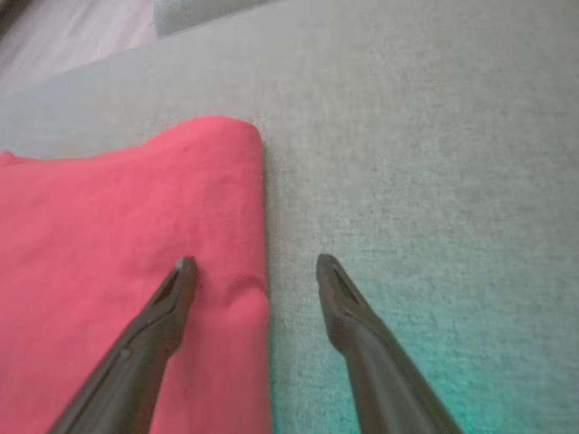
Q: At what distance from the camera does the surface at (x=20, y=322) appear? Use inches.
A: Estimated at 3.9in.
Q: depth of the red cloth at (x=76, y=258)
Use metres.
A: It's roughly 0.111m from the lens.
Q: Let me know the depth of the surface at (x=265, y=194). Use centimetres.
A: About 12.8cm from the camera.
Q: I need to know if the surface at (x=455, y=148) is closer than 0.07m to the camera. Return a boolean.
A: false
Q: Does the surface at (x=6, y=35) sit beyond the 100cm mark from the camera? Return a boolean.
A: true
